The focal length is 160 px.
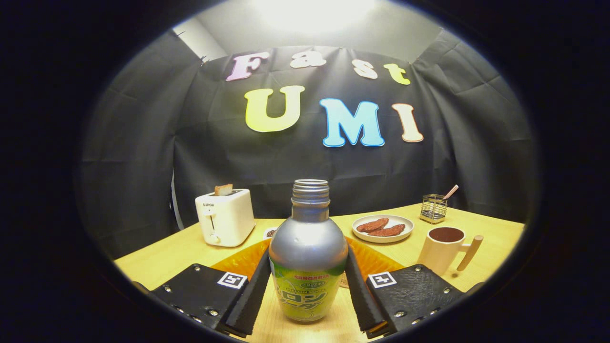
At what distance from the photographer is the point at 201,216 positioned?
324 mm

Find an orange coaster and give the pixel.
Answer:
(241, 261)

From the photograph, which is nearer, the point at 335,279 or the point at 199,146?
the point at 335,279

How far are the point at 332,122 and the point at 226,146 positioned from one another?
531 millimetres

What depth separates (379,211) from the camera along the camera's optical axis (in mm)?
721

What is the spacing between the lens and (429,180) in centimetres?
75.1

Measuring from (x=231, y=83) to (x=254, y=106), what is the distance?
11.65 inches

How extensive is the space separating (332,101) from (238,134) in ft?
1.640

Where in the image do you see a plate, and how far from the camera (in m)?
(402, 223), 0.433 m

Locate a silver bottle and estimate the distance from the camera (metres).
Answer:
(307, 252), 0.091 metres

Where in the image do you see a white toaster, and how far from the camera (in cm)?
(225,218), 33.7 cm

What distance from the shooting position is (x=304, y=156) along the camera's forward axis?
2.268ft

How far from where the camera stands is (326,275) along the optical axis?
9.0 cm

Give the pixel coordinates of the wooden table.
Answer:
(162, 259)

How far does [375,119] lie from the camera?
0.724 metres

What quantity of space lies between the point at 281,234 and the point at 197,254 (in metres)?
0.365

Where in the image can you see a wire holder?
(433, 208)

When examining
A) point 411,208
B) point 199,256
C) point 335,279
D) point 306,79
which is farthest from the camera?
point 306,79

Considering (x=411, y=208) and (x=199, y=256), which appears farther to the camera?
(x=411, y=208)

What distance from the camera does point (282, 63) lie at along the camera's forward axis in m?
0.714

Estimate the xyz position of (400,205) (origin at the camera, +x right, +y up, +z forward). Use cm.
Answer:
(49.0, -17.4, 73.2)

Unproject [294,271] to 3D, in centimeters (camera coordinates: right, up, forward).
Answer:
(-1.0, -7.3, 8.8)

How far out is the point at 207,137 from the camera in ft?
2.148
